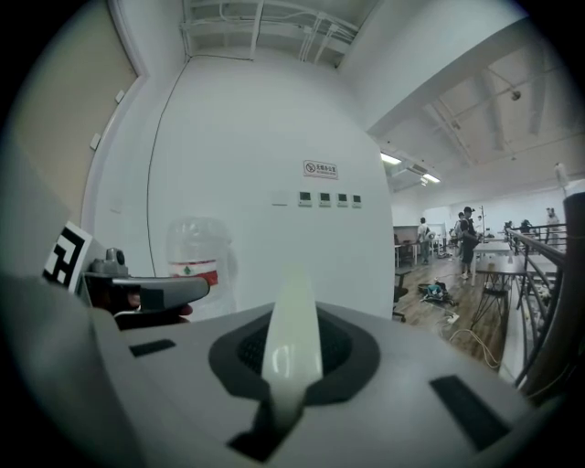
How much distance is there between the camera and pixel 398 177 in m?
3.594

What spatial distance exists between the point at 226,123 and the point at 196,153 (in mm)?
276

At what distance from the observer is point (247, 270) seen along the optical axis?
70.1 centimetres

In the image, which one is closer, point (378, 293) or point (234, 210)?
point (234, 210)

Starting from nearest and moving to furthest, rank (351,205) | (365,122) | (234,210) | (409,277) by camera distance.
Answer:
1. (234,210)
2. (351,205)
3. (365,122)
4. (409,277)

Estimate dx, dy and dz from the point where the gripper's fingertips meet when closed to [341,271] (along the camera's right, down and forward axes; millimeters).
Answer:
(299, 189, 757)

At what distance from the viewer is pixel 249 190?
28.60 inches

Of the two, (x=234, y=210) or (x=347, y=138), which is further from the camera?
(x=347, y=138)

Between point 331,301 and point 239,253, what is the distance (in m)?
0.644

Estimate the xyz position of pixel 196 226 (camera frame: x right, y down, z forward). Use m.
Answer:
(-0.361, -0.029, 0.433)

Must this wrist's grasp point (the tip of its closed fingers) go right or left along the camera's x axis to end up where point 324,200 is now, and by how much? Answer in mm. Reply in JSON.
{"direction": "right", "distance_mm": 186}

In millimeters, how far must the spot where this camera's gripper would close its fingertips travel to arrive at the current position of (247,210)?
690

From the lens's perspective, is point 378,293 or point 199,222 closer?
point 199,222

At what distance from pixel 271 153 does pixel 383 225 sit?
3.206 feet

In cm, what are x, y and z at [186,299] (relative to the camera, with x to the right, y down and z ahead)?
(-10.9, 6.4, 10.6)

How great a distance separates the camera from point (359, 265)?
2.980 feet

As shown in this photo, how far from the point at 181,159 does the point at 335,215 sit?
3.348ft

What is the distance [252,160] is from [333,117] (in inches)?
31.93

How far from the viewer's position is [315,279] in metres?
0.810

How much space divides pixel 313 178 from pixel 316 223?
291 mm

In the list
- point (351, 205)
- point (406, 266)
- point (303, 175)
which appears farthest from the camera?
point (406, 266)

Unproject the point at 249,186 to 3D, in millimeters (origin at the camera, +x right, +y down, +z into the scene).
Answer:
(-264, -271, 727)

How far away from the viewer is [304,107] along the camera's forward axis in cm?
86.3

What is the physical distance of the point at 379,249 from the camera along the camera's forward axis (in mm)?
972

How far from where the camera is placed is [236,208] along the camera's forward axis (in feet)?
2.299

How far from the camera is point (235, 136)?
2.324ft

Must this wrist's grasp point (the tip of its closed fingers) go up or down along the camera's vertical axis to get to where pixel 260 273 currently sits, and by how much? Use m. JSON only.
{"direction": "down", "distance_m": 0.163}
